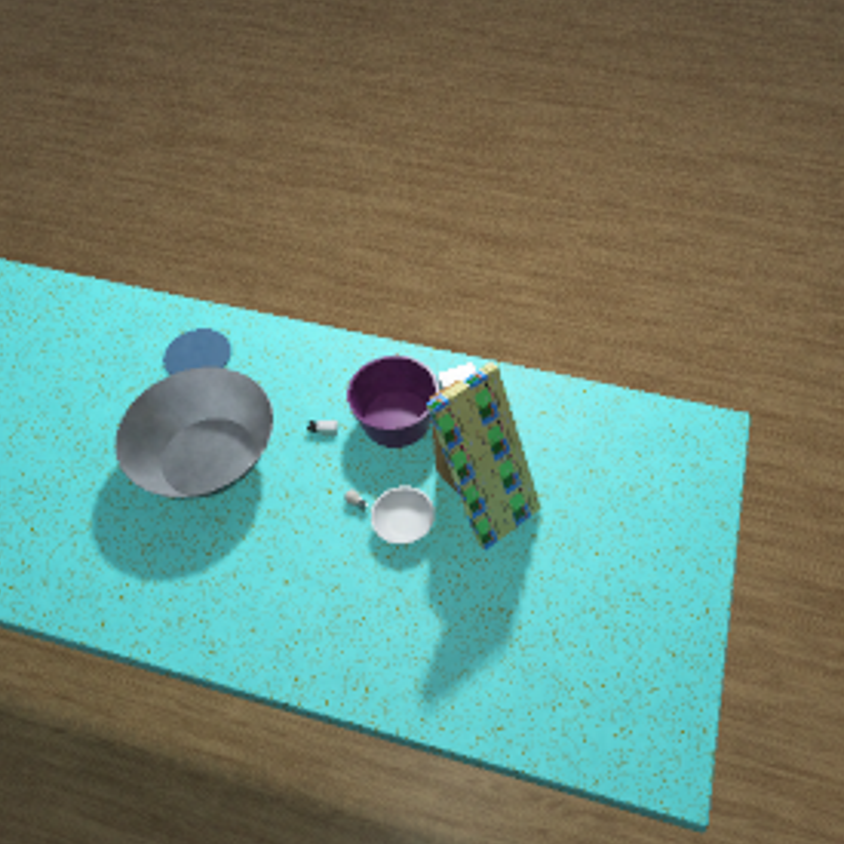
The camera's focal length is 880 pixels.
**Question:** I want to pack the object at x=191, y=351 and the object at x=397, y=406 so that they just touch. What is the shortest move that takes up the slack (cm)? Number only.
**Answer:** 22

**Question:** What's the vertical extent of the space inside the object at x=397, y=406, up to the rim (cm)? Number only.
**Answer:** 6

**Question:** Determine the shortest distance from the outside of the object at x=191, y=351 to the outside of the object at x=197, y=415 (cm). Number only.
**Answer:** 6

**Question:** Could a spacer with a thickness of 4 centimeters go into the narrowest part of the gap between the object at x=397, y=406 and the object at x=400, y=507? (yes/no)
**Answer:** Yes.

